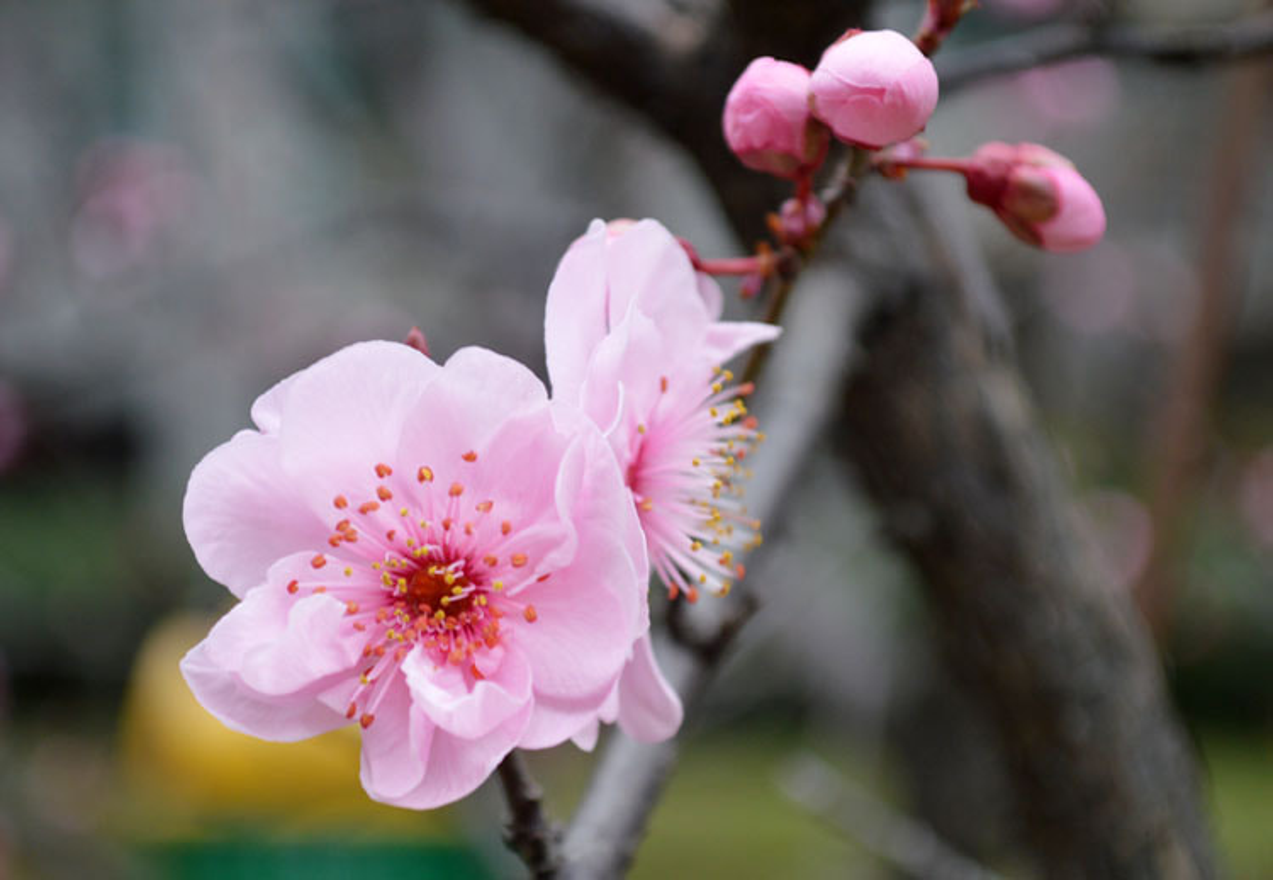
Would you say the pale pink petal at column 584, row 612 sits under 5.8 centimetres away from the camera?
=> No.
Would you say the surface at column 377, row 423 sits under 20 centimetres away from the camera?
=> Yes.
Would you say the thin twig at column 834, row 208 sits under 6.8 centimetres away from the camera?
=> No.
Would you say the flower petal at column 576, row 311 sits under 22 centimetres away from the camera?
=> Yes.
